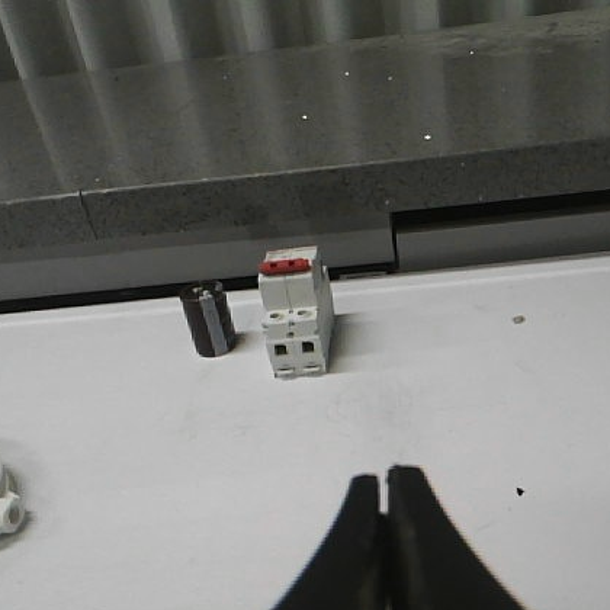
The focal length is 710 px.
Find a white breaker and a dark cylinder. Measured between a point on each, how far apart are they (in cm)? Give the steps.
White breaker: at (292, 275), depth: about 45.0 cm
Dark cylinder: at (205, 308), depth: about 48.7 cm
Difference across the image: about 6.7 cm
Depth difference = 48.7 - 45.0 = 3.7 cm
Straight-line distance = sqrt(difference across the image^2 + depth difference^2) = sqrt(6.7^2 + 3.7^2) = 7.7 cm
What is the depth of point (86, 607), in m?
0.327
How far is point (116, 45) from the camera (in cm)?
108.3
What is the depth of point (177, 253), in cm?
58.1
